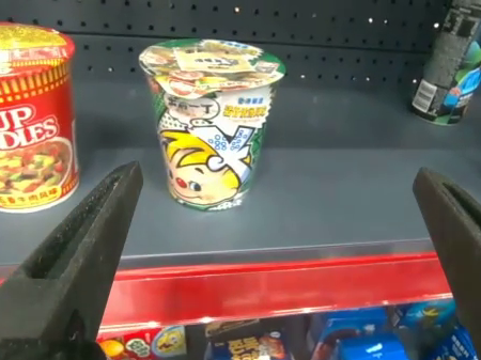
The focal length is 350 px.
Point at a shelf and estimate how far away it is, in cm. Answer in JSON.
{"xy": [337, 203], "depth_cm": 29.0}
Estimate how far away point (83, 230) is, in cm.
9.3
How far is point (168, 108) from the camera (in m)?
0.211
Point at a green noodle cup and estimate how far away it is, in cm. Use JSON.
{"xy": [213, 122], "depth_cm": 20.9}
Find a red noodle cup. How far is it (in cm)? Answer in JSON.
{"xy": [4, 118], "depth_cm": 19.1}
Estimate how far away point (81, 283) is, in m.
0.081
